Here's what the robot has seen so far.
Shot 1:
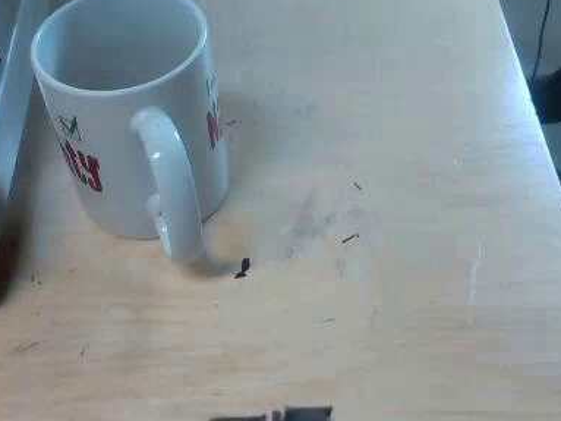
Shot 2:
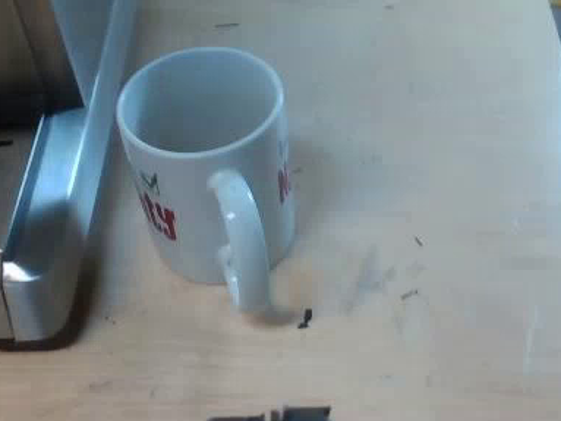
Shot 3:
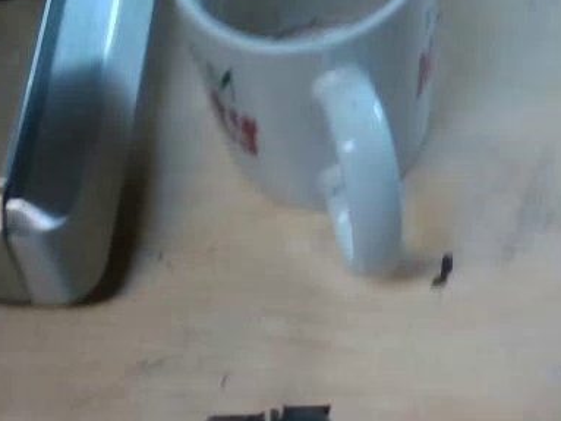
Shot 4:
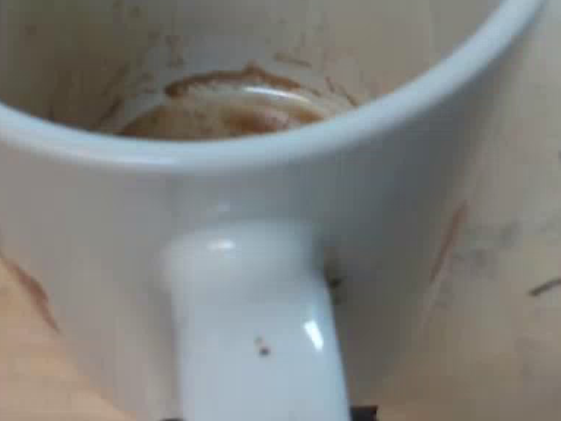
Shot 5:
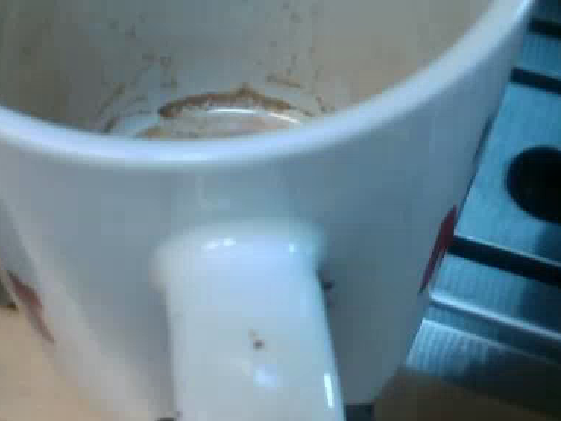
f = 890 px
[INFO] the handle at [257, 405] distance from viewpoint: 82 millimeters
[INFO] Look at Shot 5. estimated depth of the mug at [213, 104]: 178 millimeters
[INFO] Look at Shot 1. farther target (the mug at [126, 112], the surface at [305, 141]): the surface at [305, 141]
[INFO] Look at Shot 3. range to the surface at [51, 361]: 323 millimeters
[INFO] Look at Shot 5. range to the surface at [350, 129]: 87 millimeters
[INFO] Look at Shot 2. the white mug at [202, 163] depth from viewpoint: 412 millimeters
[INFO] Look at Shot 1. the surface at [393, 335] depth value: 406 millimeters
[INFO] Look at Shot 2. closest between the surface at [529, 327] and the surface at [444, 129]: the surface at [529, 327]
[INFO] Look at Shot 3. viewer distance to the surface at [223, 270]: 333 millimeters
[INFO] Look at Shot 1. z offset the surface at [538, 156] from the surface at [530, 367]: 92 millimeters
